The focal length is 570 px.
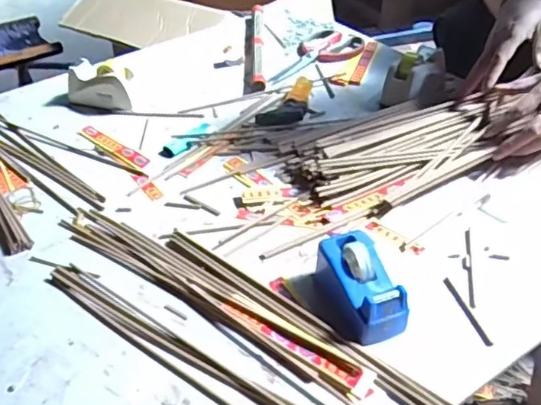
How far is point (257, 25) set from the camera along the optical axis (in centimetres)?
105.8

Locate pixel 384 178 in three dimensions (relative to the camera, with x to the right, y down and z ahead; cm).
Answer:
(13.6, -2.8, 69.3)

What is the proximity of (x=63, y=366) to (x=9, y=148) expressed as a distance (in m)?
0.397

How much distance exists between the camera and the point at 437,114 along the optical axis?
2.484 ft

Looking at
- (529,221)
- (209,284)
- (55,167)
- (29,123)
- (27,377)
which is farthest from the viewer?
(29,123)

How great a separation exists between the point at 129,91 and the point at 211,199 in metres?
0.261

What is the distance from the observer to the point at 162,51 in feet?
3.347

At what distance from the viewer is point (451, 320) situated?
1.790ft

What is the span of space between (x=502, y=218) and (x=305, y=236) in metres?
0.221

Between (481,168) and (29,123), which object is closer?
(481,168)

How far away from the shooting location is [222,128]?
80.9cm

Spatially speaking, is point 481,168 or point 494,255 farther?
point 481,168

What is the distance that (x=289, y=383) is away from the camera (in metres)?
0.494

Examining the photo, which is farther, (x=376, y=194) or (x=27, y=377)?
(x=376, y=194)

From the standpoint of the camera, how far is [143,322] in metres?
0.544

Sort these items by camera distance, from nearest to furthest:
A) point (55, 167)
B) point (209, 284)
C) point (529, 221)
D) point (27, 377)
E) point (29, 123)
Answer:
point (27, 377), point (209, 284), point (529, 221), point (55, 167), point (29, 123)

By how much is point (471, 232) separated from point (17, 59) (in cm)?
116.9

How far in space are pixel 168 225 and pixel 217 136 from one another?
185 mm

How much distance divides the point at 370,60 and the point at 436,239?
430mm

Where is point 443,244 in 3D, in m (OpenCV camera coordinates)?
(0.184, 0.045, 0.624)

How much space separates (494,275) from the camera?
23.04 inches

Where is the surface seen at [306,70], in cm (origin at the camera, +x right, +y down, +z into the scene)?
(5.8, -21.3, 93.1)

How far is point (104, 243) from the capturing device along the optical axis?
0.629m
